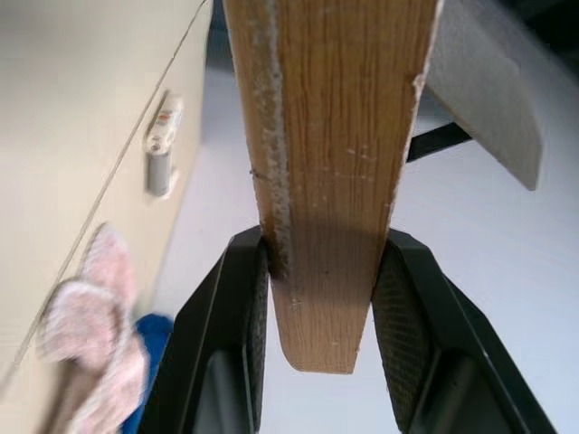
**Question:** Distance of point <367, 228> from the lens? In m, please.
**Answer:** About 0.07 metres.

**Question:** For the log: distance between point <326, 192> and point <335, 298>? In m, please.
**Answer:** About 0.04 metres.

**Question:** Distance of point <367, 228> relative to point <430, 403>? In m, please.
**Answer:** About 0.03 metres.

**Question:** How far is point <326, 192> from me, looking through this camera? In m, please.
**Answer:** About 0.07 metres.

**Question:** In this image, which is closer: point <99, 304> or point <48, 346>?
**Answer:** Point <48, 346>.

